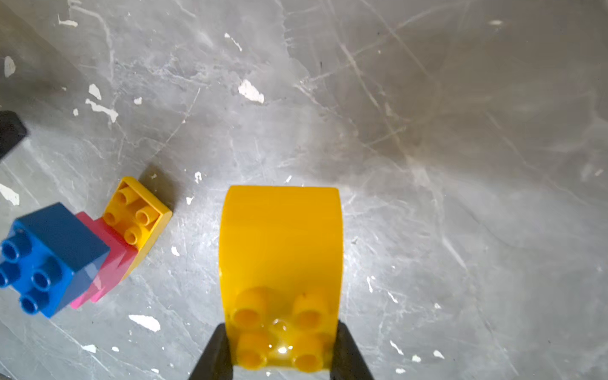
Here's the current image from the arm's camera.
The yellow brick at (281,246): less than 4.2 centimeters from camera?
nope
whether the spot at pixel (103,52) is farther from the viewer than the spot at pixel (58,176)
nope
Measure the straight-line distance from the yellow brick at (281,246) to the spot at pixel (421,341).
Best guess: 15.5 centimeters.
